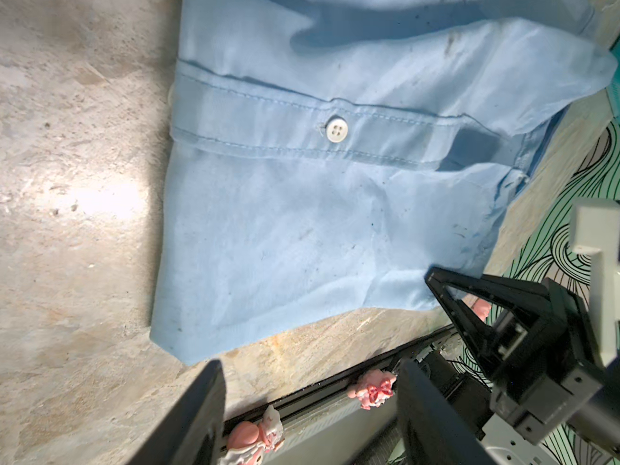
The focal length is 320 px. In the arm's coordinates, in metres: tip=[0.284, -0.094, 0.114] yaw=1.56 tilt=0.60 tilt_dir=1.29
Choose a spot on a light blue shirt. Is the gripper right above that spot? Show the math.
Light blue shirt: at (398, 16)
Going straight down, the gripper lands at: (208, 214)
Error right in the image ~ 0.104 m
Error up in the image ~ 0.072 m
Image right, in the arm's axes = (cos(yaw), sin(yaw)) = (cos(1.56), sin(1.56)) = (0.011, 1.000)
Image up, in the arm's axes = (-sin(yaw), cos(yaw)) = (-1.000, 0.011)
Move = error right * image right + error up * image up = 0.104 * (0.011, 1.000) + 0.072 * (-1.000, 0.011) = (-0.071, 0.105) m
Target = tip + move = (0.284, -0.094) + (-0.071, 0.105) = (0.213, 0.011) m
Distance to move = sqrt((-0.071)**2 + 0.105**2) = 0.127 m
Lined up (within 0.02 m)? 0.127 >= 0.02, so no
